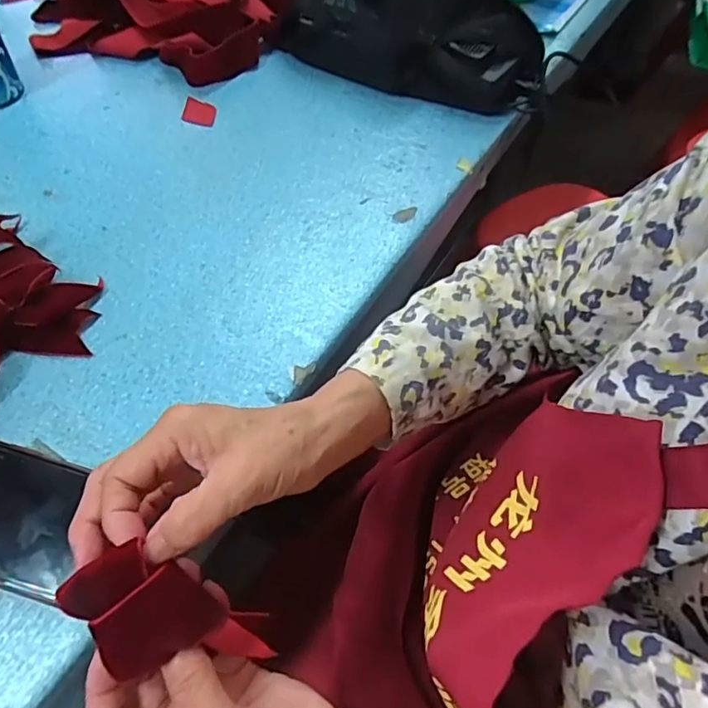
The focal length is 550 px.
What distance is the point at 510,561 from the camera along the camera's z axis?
298mm

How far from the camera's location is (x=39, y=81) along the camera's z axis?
0.569 metres

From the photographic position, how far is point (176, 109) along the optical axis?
1.876 ft

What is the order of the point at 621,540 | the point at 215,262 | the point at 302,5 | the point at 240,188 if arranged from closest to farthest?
the point at 621,540
the point at 215,262
the point at 240,188
the point at 302,5

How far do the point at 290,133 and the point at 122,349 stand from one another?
0.300 m

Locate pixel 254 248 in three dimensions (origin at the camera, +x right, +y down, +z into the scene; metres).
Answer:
(-0.088, -0.094, 0.479)

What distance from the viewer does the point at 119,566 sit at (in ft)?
0.822

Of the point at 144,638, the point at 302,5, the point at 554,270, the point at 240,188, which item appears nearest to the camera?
the point at 144,638

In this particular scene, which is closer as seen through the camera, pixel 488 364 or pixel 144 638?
pixel 144 638

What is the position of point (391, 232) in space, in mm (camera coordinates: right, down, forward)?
(33, -112, 501)

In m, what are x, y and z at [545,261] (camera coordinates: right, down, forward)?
(0.120, -0.060, 0.352)

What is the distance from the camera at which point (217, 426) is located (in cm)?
27.2

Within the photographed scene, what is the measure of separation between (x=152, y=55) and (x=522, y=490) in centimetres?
59.7

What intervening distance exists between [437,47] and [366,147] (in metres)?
0.131

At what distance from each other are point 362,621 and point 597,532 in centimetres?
31.7

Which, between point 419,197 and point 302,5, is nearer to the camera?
point 419,197

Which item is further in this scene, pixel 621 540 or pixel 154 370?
pixel 154 370

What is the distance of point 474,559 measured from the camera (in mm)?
321

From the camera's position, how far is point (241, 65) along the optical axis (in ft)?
2.000

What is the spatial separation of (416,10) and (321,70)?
12.9 centimetres

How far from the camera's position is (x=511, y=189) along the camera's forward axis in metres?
1.991

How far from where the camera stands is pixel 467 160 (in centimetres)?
55.7

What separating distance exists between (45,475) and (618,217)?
0.382 meters
